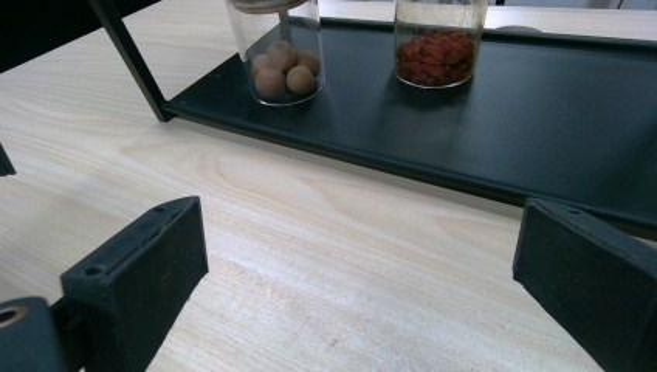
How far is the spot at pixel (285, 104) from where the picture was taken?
About 0.266 metres.
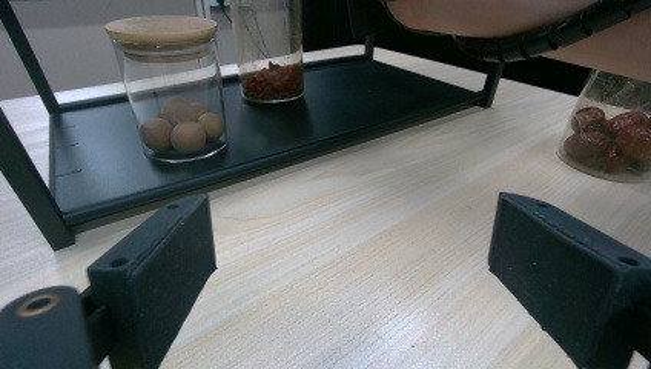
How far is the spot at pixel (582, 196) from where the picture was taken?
About 0.226 metres.
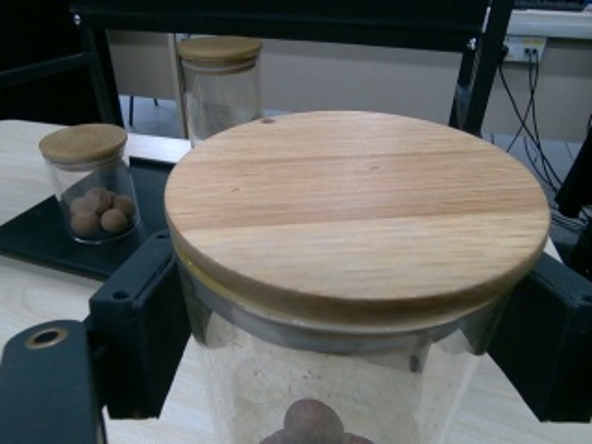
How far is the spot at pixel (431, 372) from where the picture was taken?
About 0.060 metres.
